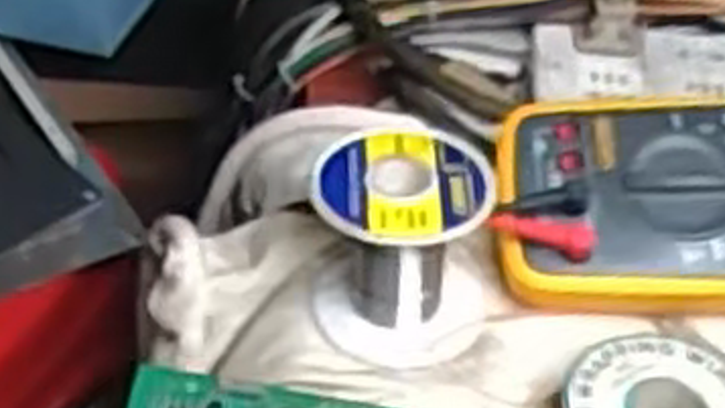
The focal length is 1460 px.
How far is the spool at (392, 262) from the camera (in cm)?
54.0
